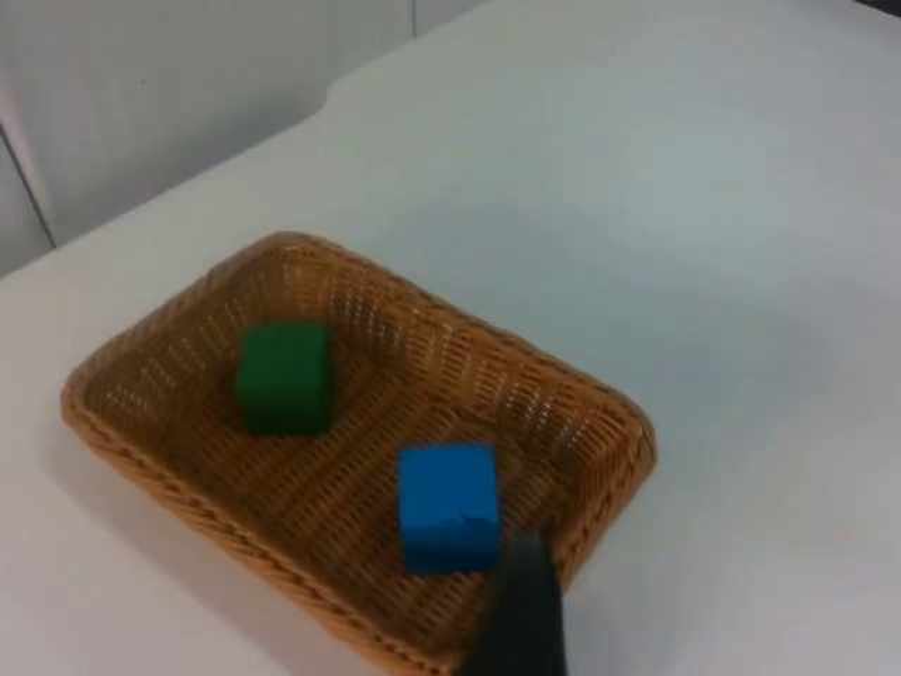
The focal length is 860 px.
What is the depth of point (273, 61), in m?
0.75
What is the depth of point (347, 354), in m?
0.57
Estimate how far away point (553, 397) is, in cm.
49.2
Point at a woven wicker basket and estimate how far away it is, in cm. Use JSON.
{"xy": [299, 507], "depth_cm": 48.9}
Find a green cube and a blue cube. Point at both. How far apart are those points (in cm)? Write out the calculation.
Green cube: pixel (286, 380), depth ≈ 48.4 cm
Blue cube: pixel (448, 482), depth ≈ 43.8 cm
Difference in the image plane ≈ 10.4 cm
Depth difference = 48.4 - 43.8 = 4.6 cm
Total distance = √(difference in the image plane² + depth difference²) = √(10.4² + 4.6²) = 11.4 cm
